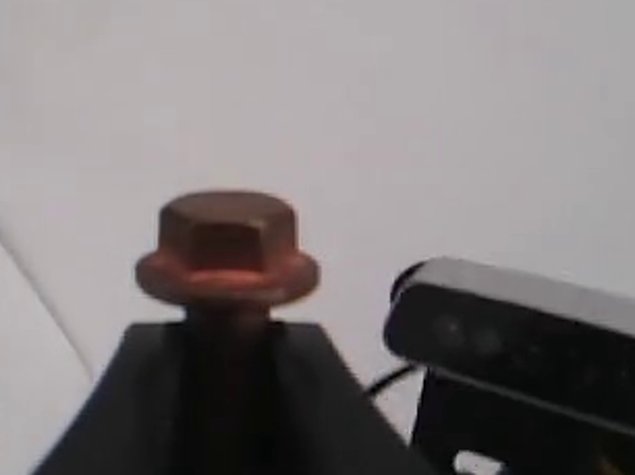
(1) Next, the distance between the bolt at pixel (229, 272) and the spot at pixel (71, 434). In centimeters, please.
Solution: around 2.7 centimeters
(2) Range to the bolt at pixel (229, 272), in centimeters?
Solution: around 11.0 centimeters
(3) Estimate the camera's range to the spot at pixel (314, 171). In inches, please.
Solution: around 31.4 inches
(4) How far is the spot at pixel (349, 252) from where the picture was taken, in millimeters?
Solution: around 794 millimeters
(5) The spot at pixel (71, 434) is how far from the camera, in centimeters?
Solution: around 9.0 centimeters
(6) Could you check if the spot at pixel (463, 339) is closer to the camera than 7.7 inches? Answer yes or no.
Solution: no
